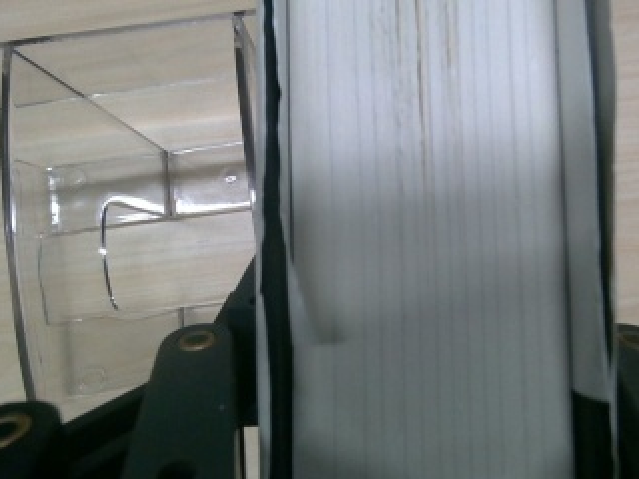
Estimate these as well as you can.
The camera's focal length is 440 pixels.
I want to know how far the spot at pixel x=332, y=316 is from the spot at pixel x=532, y=404. Measure in m.
Answer:
0.032
I want to know how far the thick book at pixel x=424, y=198 is from the spot at pixel x=432, y=368. Measure in m.
Answer:
0.025
I want to know how far the spot at pixel x=138, y=260 is from the spot at pixel x=238, y=226. Measure in m.
Answer:
0.063
I want to know how far the spot at pixel x=34, y=76 is from the spot at pixel x=20, y=412. Measure in m.
Answer:
0.144
Is it the spot at pixel x=34, y=76 or the thick book at pixel x=424, y=198 that's closer to the camera?
Answer:
thick book at pixel x=424, y=198
